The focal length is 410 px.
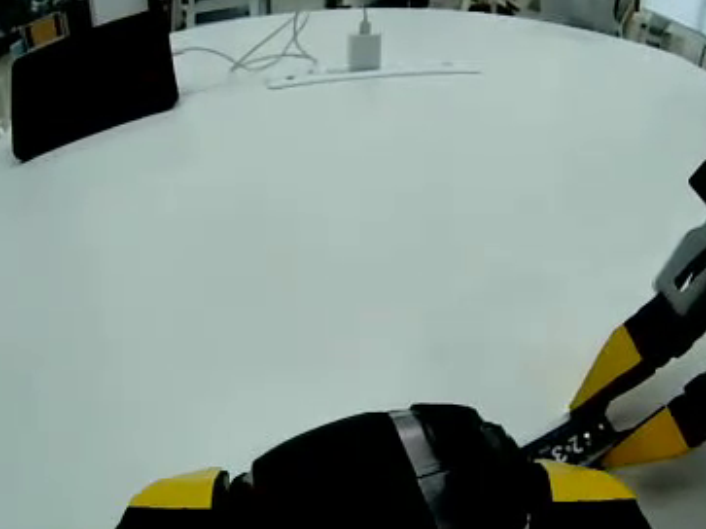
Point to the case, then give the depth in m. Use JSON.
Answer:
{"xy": [386, 526], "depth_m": 0.073}

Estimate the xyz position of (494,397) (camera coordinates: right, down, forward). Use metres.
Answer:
(0.065, 0.063, 0.178)

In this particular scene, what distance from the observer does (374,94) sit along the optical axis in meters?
0.450

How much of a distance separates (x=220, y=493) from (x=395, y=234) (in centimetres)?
19.9

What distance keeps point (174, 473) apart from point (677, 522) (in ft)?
0.752

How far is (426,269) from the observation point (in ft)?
0.789

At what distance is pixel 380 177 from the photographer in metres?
0.314

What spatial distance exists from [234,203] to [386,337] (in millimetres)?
156

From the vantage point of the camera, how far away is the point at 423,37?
69.6cm

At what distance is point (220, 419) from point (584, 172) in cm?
35.3

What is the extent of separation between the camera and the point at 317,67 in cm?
53.0

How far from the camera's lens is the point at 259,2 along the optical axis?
2.691 meters

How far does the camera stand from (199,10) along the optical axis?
244.8 centimetres

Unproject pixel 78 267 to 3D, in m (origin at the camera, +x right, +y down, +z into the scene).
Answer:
(-0.194, 0.001, 0.246)

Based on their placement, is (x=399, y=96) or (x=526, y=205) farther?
(x=399, y=96)

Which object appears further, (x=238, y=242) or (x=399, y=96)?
(x=399, y=96)

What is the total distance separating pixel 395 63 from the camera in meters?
0.545

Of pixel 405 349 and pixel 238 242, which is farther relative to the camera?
pixel 238 242
